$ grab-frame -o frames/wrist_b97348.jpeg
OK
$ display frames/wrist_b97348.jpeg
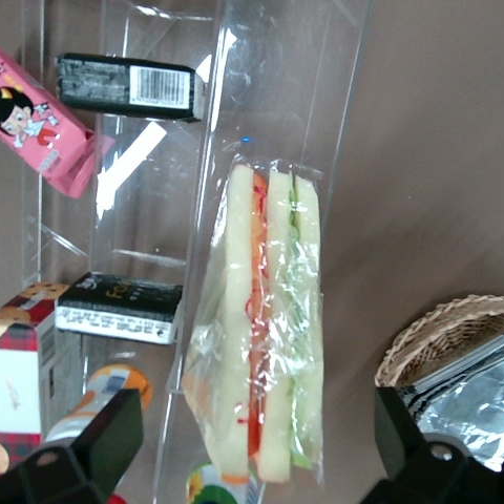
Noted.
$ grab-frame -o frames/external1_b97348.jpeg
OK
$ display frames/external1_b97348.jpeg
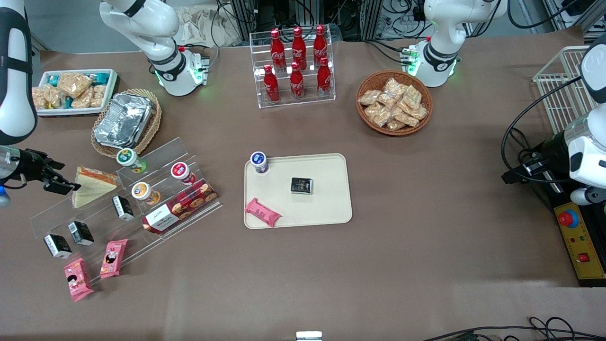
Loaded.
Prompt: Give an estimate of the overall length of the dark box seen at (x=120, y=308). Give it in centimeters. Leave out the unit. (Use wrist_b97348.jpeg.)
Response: 7.4

